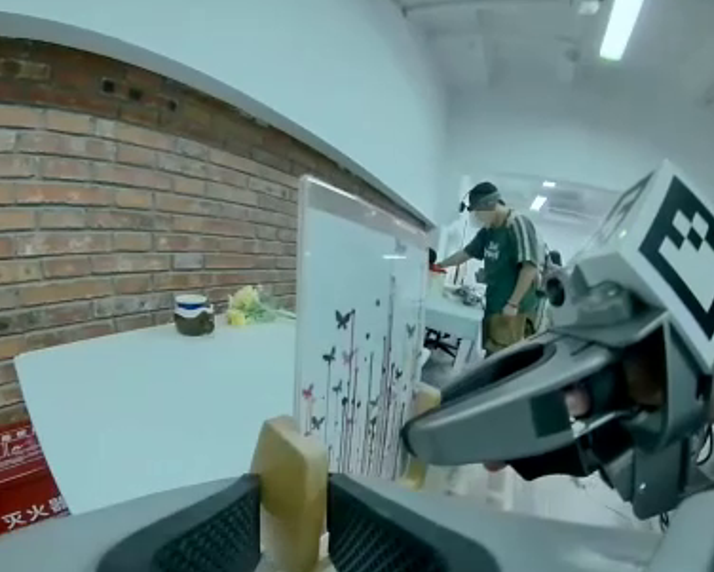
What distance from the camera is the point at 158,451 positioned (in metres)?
0.24

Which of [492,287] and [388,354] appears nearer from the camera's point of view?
[388,354]

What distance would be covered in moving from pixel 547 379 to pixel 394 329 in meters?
0.07

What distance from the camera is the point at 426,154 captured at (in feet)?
8.42

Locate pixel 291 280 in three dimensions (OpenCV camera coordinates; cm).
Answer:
(-30.0, -3.1, 130.9)

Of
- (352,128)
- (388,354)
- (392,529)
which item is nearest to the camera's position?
(392,529)

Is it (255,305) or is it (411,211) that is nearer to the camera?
(255,305)

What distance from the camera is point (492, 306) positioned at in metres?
1.95

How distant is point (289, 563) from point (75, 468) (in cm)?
28.4

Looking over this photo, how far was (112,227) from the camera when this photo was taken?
578mm

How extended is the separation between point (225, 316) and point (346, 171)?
114.3 cm

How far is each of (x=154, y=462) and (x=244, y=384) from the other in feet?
0.70

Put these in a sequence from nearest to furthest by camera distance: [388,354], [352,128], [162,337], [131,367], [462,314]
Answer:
[388,354]
[131,367]
[162,337]
[352,128]
[462,314]

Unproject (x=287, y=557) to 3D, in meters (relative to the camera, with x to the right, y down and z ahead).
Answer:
(-0.024, 0.110, 0.083)

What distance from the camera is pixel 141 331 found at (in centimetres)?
56.4

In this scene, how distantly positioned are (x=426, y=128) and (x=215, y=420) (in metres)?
2.81

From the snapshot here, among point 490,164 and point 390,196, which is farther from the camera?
point 490,164

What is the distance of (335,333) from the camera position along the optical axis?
10.9 cm

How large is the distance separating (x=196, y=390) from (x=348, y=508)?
1.304 ft

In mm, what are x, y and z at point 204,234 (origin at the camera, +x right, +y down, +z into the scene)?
(-485, -181, 850)

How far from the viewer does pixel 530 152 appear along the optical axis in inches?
115.25

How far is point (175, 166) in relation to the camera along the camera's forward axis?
72.2 centimetres

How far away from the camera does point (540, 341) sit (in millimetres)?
161
